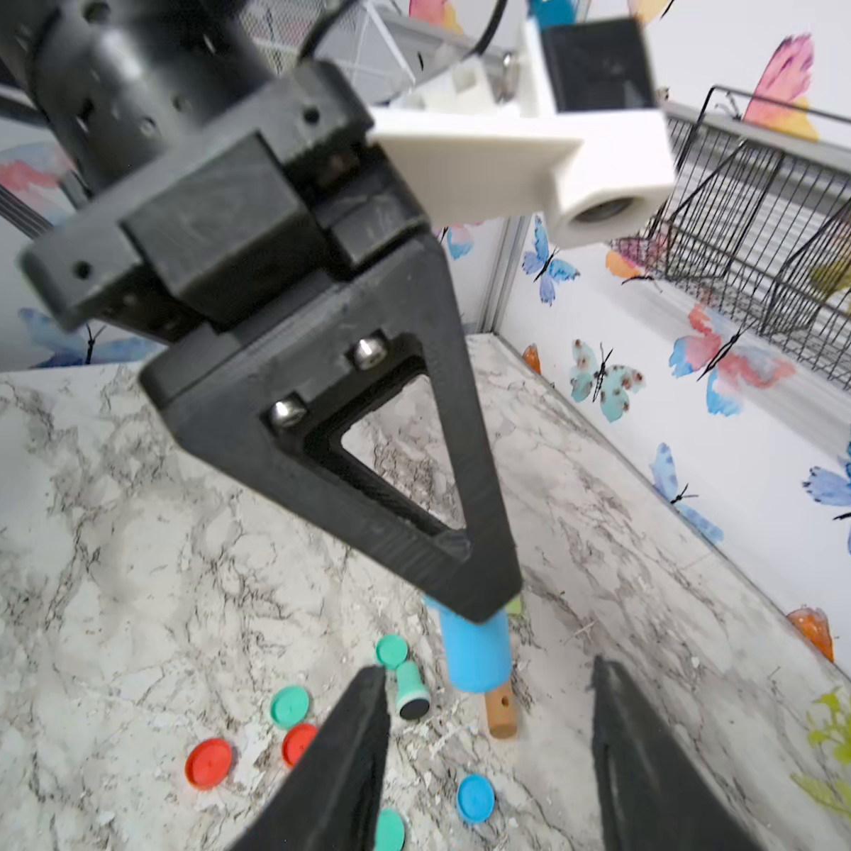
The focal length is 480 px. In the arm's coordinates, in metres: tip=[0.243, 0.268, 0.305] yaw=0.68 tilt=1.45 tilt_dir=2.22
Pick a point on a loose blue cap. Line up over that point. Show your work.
Loose blue cap: at (476, 798)
Going straight down, the gripper lands: below the picture
Gap right in the picture ~ 0.072 m
Gap up in the picture ~ 0.090 m
Picture right, in the arm's axes = (cos(yaw), sin(yaw)) = (cos(0.68), sin(0.68)) = (0.778, 0.629)
Picture up, in the arm's axes = (-sin(yaw), cos(yaw)) = (-0.629, 0.778)
Move = gap right * picture right + gap up * picture up = 0.072 * (0.778, 0.629) + 0.090 * (-0.629, 0.778) = (-0.001, 0.115) m
New position = tip + move = (0.243, 0.268) + (-0.001, 0.115) = (0.242, 0.383) m
Distance to move = sqrt((-0.001)**2 + 0.115**2) = 0.115 m
Already lined up (within 0.02 m)? 0.115 >= 0.02, so no
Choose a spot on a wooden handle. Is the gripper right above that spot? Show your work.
Wooden handle: at (502, 710)
Going straight down, the gripper lands: below the picture
Gap right in the picture ~ 0.084 m
Gap up in the picture ~ 0.135 m
Picture right, in the arm's axes = (cos(yaw), sin(yaw)) = (cos(0.68), sin(0.68)) = (0.778, 0.629)
Picture up, in the arm's axes = (-sin(yaw), cos(yaw)) = (-0.629, 0.778)
Move = gap right * picture right + gap up * picture up = 0.084 * (0.778, 0.629) + 0.135 * (-0.629, 0.778) = (-0.020, 0.158) m
New position = tip + move = (0.243, 0.268) + (-0.020, 0.158) = (0.223, 0.426) m
Distance to move = sqrt((-0.020)**2 + 0.158**2) = 0.159 m
Lined up (within 0.02 m)? 0.159 >= 0.02, so no
